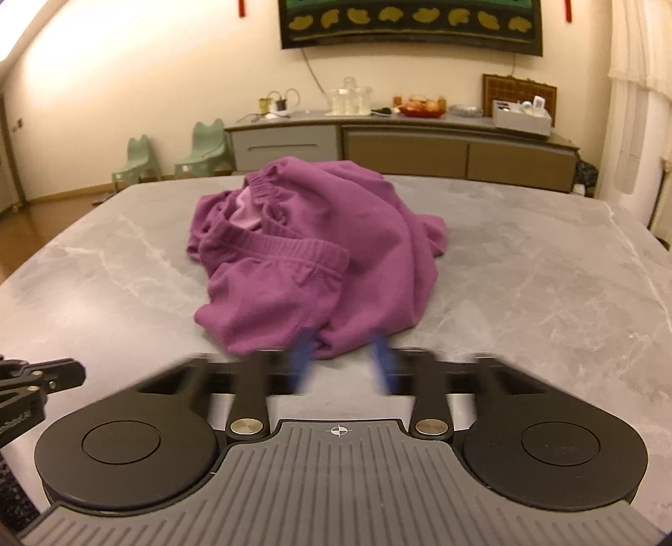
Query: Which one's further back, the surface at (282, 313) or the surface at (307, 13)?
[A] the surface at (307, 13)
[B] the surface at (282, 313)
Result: [A]
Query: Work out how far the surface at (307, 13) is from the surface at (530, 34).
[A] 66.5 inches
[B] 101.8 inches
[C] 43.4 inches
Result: [C]
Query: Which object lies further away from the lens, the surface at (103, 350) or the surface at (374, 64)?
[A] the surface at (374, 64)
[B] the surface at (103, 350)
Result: [A]
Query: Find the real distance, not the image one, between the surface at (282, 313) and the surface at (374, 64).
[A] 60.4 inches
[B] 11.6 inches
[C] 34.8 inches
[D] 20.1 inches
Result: [A]
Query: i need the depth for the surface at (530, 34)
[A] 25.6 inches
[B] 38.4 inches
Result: [B]
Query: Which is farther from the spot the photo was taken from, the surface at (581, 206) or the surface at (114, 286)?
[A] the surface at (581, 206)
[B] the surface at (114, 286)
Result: [A]
